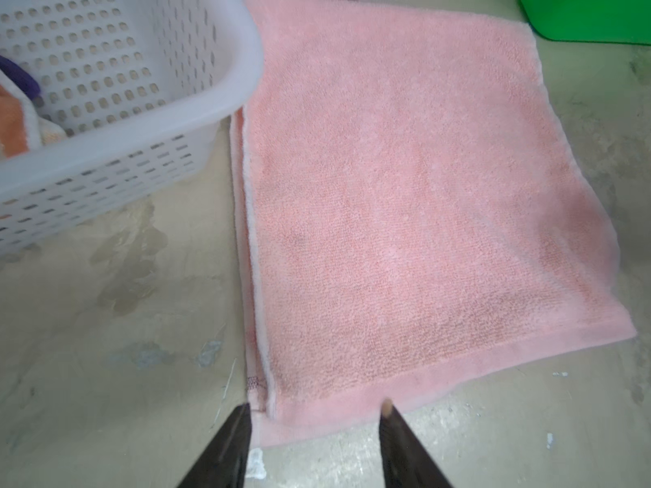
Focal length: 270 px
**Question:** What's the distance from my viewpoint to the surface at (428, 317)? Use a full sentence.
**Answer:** In this image, the depth of the surface at (428, 317) is roughly 22.4 cm.

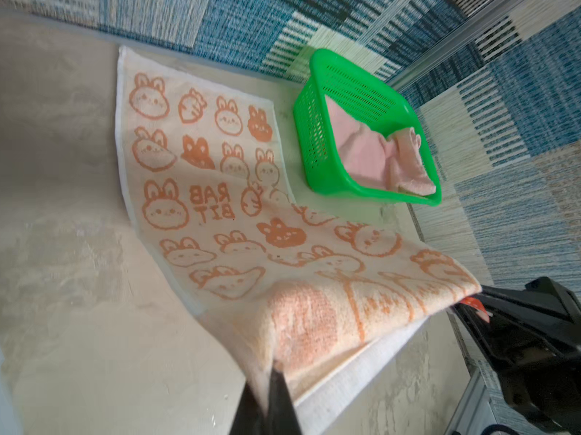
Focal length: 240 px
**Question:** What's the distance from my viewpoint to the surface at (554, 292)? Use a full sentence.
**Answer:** In this image, the depth of the surface at (554, 292) is roughly 23.8 cm.

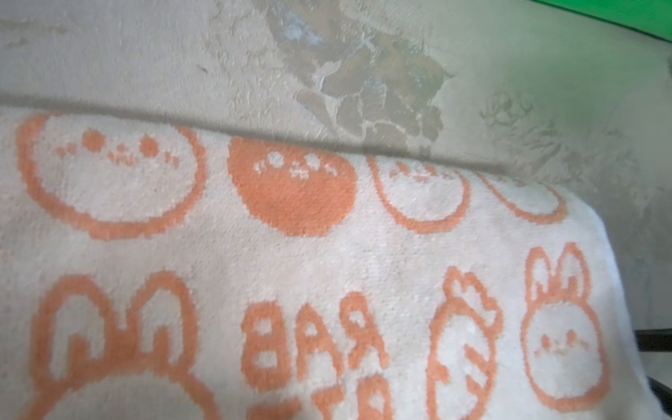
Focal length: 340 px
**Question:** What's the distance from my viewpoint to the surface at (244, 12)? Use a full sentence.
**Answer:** In this image, the depth of the surface at (244, 12) is roughly 15.0 cm.

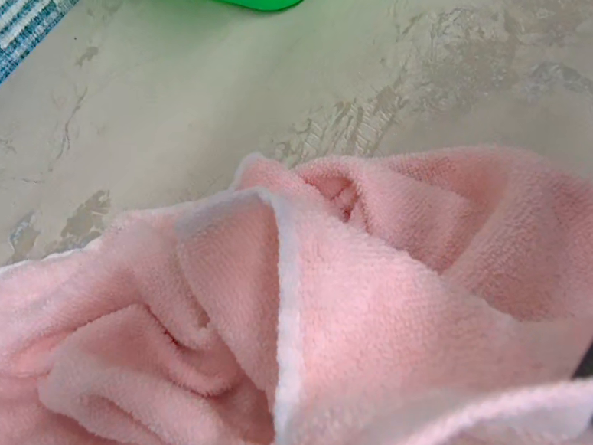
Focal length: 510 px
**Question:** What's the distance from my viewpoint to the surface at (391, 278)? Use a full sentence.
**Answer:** In this image, the depth of the surface at (391, 278) is roughly 15.9 cm.

